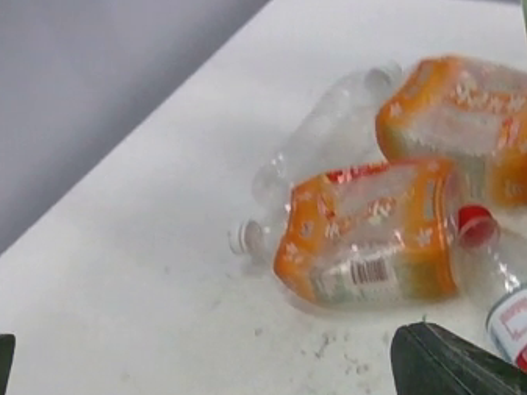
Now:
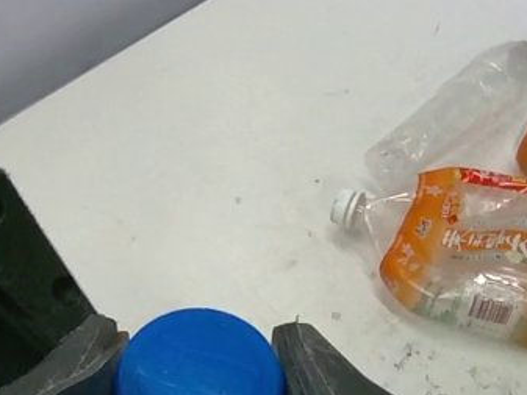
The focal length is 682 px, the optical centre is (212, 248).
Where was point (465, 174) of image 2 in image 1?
[331, 177]
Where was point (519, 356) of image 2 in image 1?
[424, 311]
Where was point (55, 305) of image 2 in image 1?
moved
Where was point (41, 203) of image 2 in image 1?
[11, 325]
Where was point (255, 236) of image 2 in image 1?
[184, 292]
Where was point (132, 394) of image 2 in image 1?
moved
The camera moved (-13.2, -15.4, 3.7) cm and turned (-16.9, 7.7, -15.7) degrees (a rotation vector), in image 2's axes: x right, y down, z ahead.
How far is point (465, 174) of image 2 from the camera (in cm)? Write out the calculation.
In image 1: (331, 177)
Lens distortion: small
Without the rotation = (331, 177) rotated by (16.9, -7.7, 15.7) degrees = (288, -8)
Shift in y = -8 − 174 = -182 px
Pixels from centre = -8 − 248 = -256 px
Depth = (focal length × move down − pixels from centre × move ahead) / shift = (682 × (-15.4) − (-256) × 3.7) / (-182) = (-10502.8 − (-947.2)) / (-182) = -9555.6 / (-182) = 52.5 cm
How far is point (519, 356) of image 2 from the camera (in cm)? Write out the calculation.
In image 1: (424, 311)
Lens distortion: small
Without the rotation = (424, 311) rotated by (16.9, -7.7, 15.7) degrees = (331, 153)
Shift in y = 153 − 356 = -203 px
Pixels from centre = 153 − 248 = -95 px
Depth = (focal length × move down − pixels from centre × move ahead) / shift = (682 × (-15.4) − (-95) × 3.7) / (-203) = (-10502.8 − (-351.5)) / (-203) = -10151.3 / (-203) = 50.0 cm
